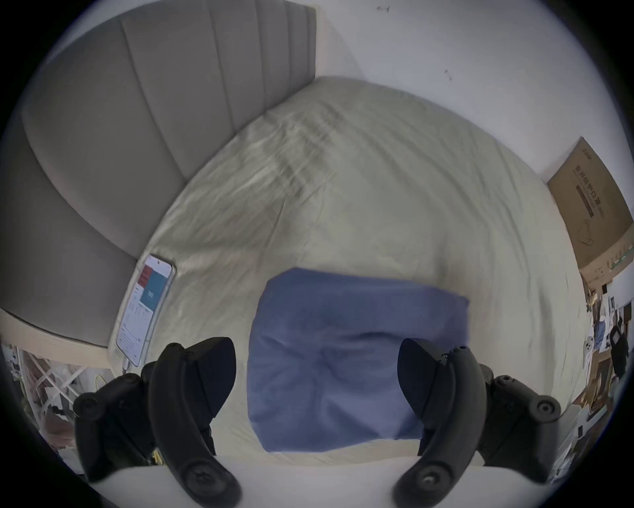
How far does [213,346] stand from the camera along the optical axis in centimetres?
7.6

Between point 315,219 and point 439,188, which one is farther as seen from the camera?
point 439,188

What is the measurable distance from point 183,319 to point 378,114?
2.034 feet

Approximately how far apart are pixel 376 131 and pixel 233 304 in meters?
0.45

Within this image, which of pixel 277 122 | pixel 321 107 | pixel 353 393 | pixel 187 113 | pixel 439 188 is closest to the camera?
pixel 353 393

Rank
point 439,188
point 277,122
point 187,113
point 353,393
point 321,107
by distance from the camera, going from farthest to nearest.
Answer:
point 321,107 > point 277,122 > point 439,188 > point 187,113 > point 353,393

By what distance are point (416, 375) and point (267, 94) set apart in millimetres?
616

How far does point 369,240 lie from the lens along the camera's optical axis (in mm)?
244

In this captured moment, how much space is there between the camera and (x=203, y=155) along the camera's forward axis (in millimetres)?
291

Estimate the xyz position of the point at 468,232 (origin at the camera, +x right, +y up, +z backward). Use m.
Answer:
(0.261, 0.040, -0.256)

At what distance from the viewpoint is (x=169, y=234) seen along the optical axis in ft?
0.78

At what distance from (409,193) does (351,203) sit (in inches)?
4.29

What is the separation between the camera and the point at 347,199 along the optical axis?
271mm

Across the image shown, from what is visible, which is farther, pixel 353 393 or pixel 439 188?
pixel 439 188

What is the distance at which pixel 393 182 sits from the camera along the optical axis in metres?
0.29

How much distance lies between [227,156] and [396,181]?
1.062 feet

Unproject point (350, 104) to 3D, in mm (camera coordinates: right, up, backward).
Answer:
(98, 446, -435)

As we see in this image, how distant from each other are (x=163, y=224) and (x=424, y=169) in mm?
491

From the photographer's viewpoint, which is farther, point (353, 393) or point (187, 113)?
point (187, 113)

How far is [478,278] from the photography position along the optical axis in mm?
222

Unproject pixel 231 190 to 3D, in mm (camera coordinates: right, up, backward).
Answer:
(-140, 106, -275)

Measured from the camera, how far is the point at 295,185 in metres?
0.28

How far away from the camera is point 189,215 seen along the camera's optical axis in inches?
9.93
